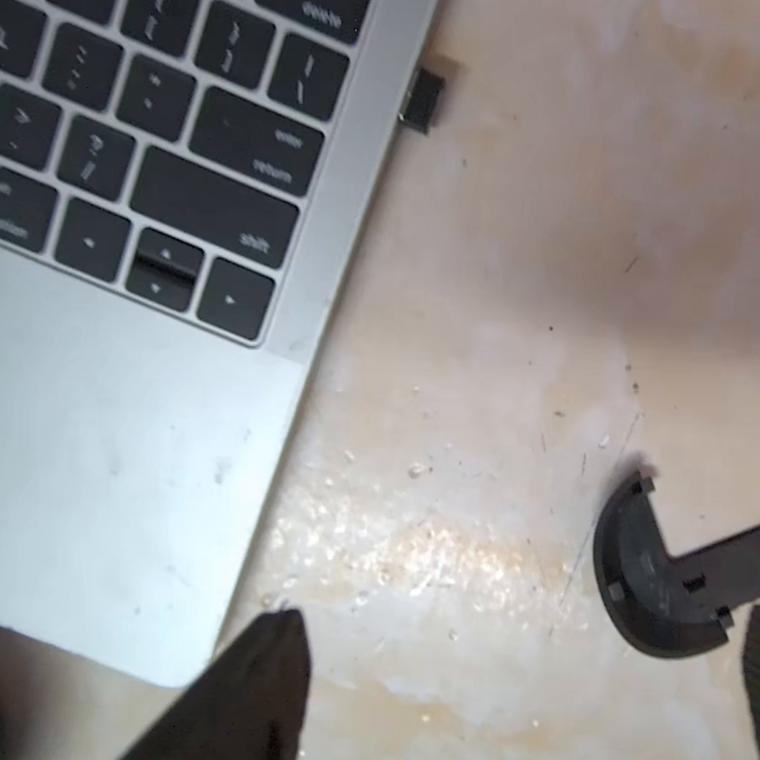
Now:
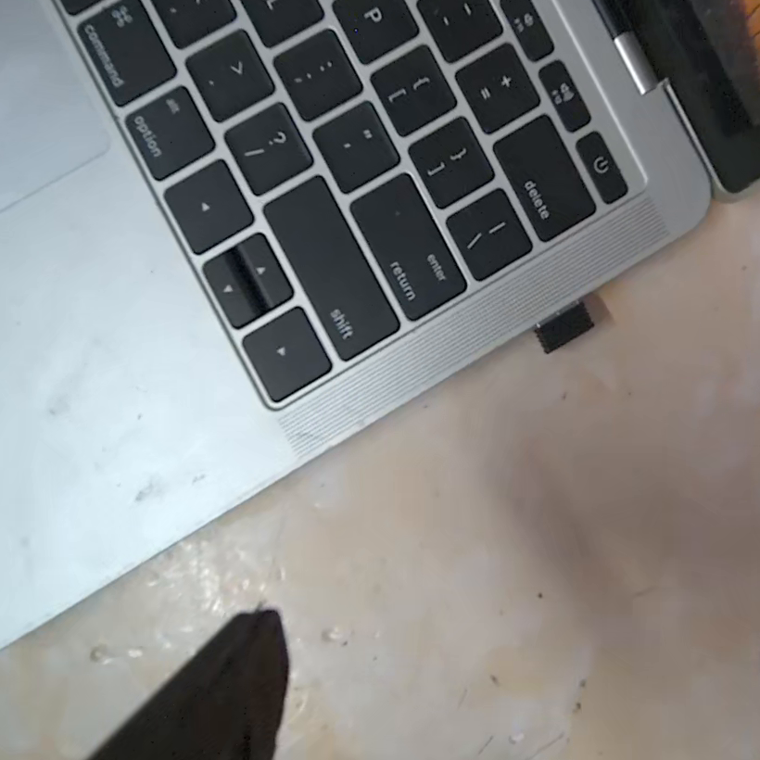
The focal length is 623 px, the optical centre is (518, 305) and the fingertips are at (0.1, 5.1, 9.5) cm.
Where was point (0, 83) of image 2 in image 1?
out of view
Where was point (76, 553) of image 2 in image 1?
[209, 548]
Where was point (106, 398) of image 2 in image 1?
[139, 434]
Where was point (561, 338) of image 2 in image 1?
[429, 113]
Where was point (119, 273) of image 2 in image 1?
[72, 343]
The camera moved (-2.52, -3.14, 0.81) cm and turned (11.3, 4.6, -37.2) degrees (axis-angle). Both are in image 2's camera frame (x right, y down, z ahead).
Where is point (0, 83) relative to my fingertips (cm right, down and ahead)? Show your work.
Match in image 1: out of view, so can't triangulate
Depth by eye ≈ 14.7 cm
Right of the camera ≈ -12.3 cm
Down from the camera ≈ -4.9 cm
From the fingertips = (right, down, depth) - fingertips = (-12.3, -4.9, 14.7) - (0.1, 5.1, 9.5) = (-12.4, -10.0, 5.2) cm
Between the fingers? no
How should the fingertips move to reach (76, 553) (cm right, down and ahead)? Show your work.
Match in image 1: (209, 548)
Lens distortion: small
With the camera's turn undone = (209, 548) rotated by (-11.3, -4.6, 37.2) degrees = (-14, 417)
Disparity in y = 417 - 553 = -136 px
Pixels from centre = 417 - 305 = 112 px
Depth = (focal length * move down - pixels from centre * move ahead) / disparity = (623 * (-3.14) - 112 * 0.81) / (-136) = (-1956.22 - 90.72) / (-136) = -2046.94 / (-136) = 15.1 cm
Right of the camera ≈ -10.8 cm
Down from the camera ≈ 5.6 cm
From the fingertips = (right, down, depth) - fingertips = (-10.8, 5.6, 15.1) - (0.1, 5.1, 9.5) = (-10.9, 0.5, 5.6) cm
Between the fingers? no
